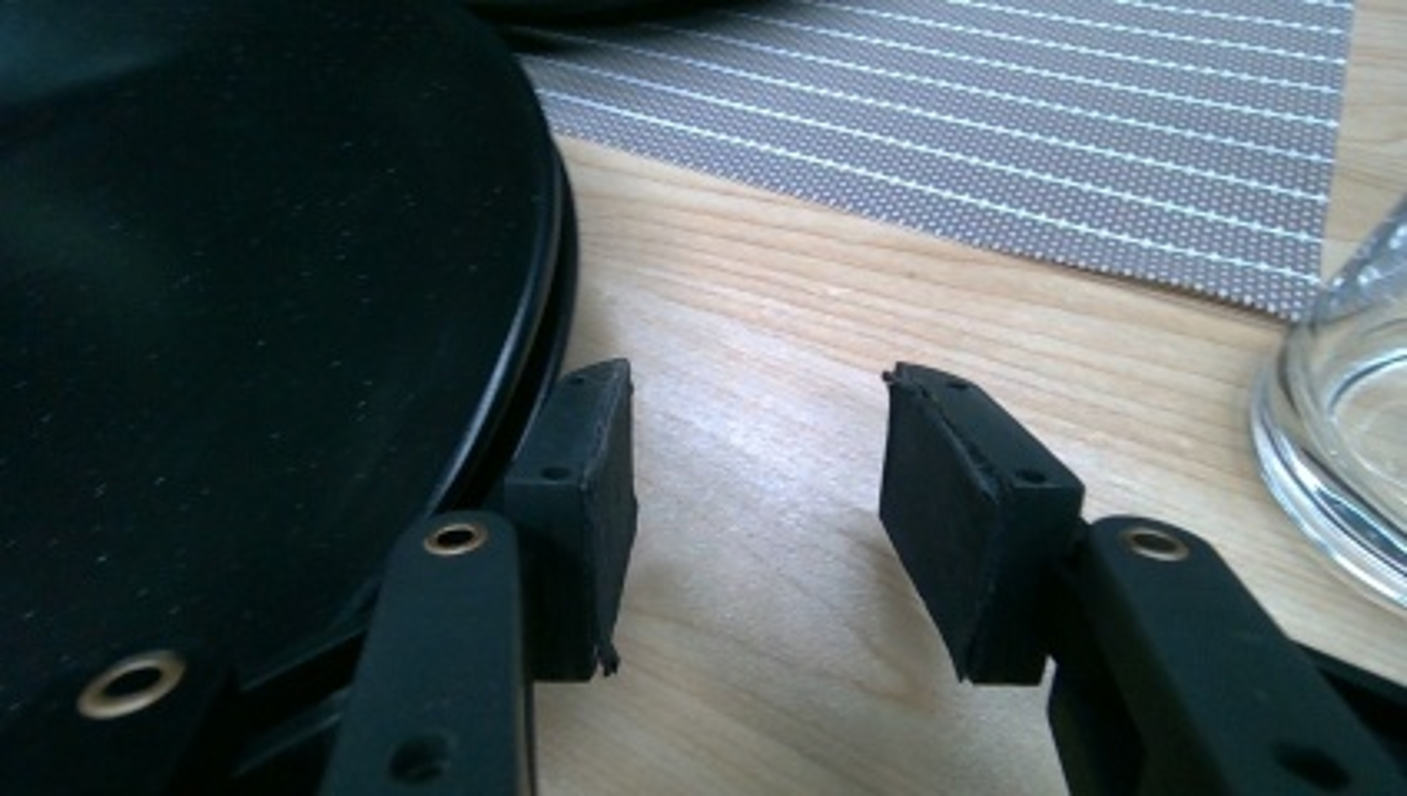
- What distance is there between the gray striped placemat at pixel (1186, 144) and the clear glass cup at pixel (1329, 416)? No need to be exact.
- 75 mm
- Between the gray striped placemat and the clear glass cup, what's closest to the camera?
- the clear glass cup
